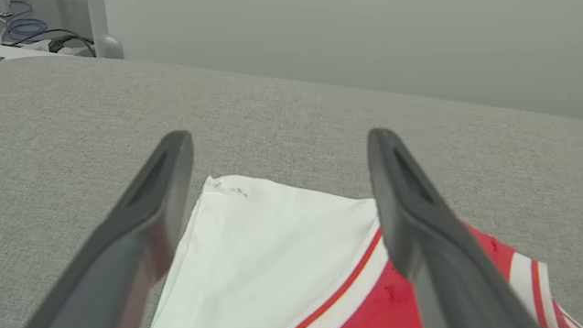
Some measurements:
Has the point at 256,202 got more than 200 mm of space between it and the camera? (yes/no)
yes
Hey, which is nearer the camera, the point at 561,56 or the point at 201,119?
the point at 201,119
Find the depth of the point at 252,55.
685 mm
